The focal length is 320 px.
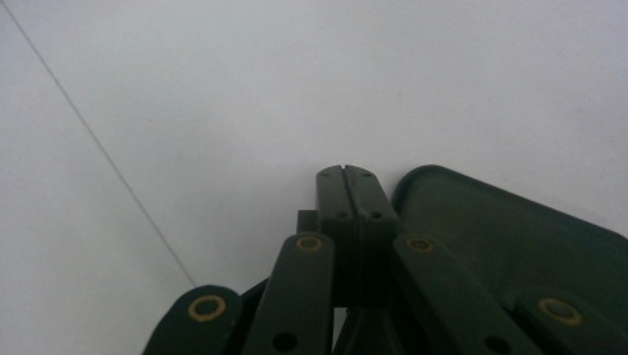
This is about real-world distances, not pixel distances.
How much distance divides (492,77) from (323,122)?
0.215 feet

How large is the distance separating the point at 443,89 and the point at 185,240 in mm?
110

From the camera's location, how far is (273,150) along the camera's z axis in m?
0.120

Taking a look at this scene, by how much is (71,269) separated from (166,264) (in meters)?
0.036

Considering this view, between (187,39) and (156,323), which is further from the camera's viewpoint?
(187,39)

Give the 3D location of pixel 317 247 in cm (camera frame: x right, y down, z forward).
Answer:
(0.1, 1.5, 7.0)

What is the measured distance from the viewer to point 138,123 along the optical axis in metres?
0.125

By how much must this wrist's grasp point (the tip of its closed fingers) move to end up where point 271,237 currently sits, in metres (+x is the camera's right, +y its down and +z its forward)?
(-0.024, 0.015, 0.002)

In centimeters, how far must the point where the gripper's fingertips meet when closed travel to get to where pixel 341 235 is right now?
3.8

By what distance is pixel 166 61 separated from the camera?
13.0 cm

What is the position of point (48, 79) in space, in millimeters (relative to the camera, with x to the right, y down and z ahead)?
(-109, -40, 131)

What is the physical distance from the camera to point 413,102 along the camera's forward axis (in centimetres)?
12.0

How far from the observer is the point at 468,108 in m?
0.119

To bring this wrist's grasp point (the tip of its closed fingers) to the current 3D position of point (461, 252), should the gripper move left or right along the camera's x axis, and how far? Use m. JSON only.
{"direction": "right", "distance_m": 0.032}

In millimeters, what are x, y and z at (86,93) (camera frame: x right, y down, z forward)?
(-92, -34, 129)

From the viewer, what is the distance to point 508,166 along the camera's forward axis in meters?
0.114

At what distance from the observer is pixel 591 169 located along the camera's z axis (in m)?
0.112

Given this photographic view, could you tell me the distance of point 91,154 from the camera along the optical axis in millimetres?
124

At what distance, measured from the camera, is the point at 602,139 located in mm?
113

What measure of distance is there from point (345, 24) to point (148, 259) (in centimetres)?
11.7

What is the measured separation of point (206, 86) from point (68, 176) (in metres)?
0.063

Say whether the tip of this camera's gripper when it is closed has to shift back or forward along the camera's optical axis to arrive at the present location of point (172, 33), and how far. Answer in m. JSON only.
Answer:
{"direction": "forward", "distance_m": 0.020}

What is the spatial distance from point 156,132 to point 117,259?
49 mm
